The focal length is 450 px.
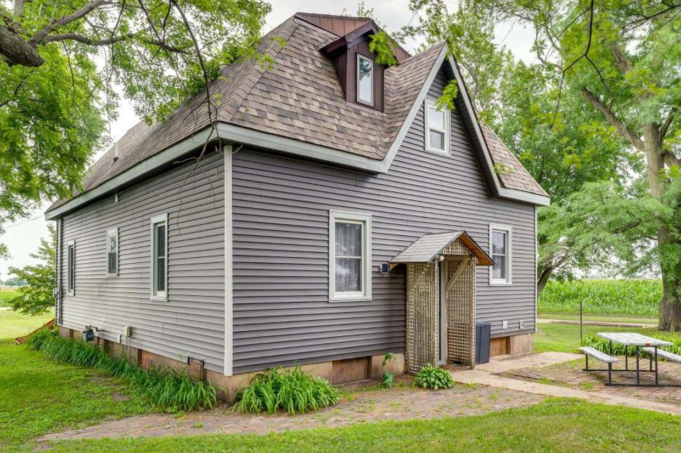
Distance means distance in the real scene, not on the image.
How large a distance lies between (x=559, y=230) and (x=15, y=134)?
1880 centimetres

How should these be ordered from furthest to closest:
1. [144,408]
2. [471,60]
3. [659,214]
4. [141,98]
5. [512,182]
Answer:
1. [659,214]
2. [512,182]
3. [141,98]
4. [144,408]
5. [471,60]

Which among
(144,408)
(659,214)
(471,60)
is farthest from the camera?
(659,214)

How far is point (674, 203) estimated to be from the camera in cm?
1708

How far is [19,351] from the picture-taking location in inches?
546

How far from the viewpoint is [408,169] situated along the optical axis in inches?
397

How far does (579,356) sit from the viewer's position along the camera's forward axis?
11953mm

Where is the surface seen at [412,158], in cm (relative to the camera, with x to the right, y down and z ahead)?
(161, -149, 1019)

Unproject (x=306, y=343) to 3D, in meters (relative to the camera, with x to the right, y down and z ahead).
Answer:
(-0.63, 2.15, 8.01)

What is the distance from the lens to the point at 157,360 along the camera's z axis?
30.3 feet

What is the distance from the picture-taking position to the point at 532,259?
44.6 feet

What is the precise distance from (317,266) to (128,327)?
523 centimetres

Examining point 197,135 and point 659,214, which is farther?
point 659,214

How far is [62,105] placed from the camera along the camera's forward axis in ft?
34.8

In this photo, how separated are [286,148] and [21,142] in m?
6.90

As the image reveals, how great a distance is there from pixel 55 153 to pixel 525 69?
10.5 m

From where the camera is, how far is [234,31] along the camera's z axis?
829 cm

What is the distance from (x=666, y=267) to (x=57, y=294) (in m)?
22.3

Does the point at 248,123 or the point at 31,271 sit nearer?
the point at 248,123

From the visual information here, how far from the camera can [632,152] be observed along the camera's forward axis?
22.9m

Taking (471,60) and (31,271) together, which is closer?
(471,60)

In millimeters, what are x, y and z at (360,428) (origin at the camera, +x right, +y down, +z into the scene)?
(263, 2686, 5779)

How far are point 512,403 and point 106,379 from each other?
827 cm
